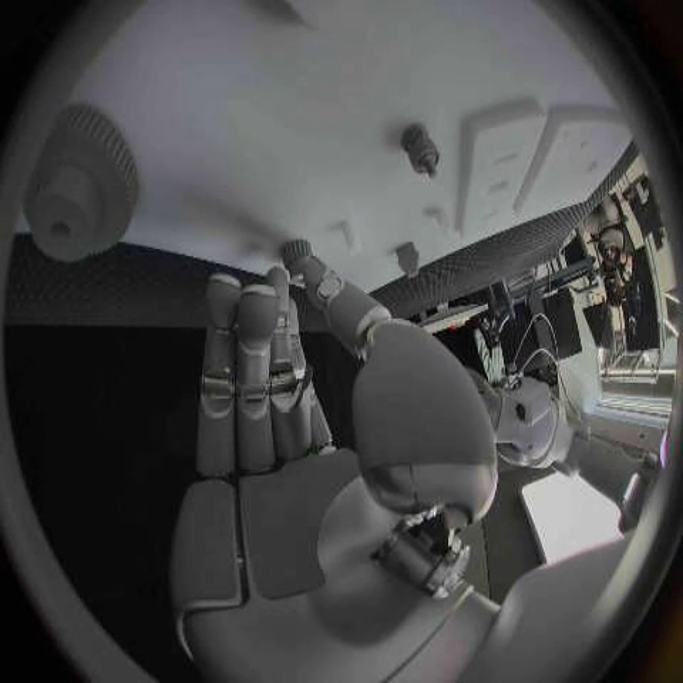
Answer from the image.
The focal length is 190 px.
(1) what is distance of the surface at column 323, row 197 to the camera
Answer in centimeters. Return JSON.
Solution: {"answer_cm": 9.4}
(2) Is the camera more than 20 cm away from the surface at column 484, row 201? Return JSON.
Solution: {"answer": false}
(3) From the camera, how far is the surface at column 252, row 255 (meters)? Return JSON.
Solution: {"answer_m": 0.121}
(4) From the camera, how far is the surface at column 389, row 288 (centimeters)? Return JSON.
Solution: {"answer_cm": 29.1}
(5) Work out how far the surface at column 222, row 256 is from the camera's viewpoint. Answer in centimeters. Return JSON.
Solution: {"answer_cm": 11.1}
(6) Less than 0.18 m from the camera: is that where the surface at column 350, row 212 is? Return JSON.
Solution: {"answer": true}
